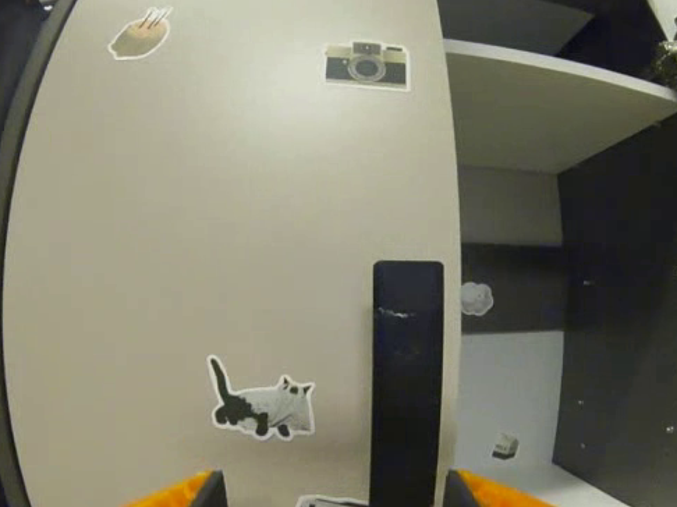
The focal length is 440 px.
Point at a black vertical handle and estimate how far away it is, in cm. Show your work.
Location: (410, 280)
Opposite edges: (372, 398), (441, 399)
Size in pixels = √((441 − 372)² + (399 − 398)²) = 69 px
Actual size ≈ 2.9 cm
Distance = focal length × actual size ÷ size in pixels = 440 × 2.9 ÷ 69 = 18.5 cm
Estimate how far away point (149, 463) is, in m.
0.197
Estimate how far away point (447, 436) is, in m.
0.207
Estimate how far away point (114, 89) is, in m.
0.208
